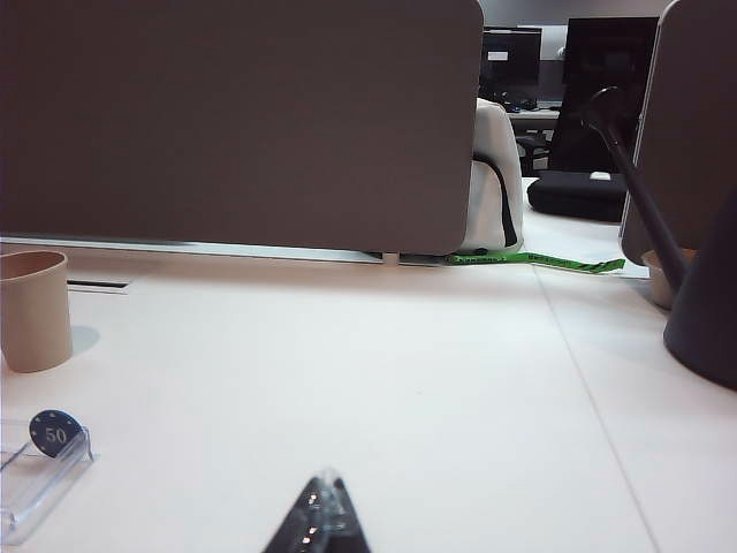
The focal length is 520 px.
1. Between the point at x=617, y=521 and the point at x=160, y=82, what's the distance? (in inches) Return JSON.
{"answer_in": 26.8}
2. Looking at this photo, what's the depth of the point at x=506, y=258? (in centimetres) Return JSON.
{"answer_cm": 75.9}
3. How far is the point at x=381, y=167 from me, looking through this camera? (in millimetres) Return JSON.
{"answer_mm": 688}
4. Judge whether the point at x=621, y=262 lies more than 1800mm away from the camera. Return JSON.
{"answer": false}
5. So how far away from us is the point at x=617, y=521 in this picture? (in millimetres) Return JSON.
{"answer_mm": 321}
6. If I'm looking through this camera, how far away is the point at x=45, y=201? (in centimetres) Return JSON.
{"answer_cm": 76.1}
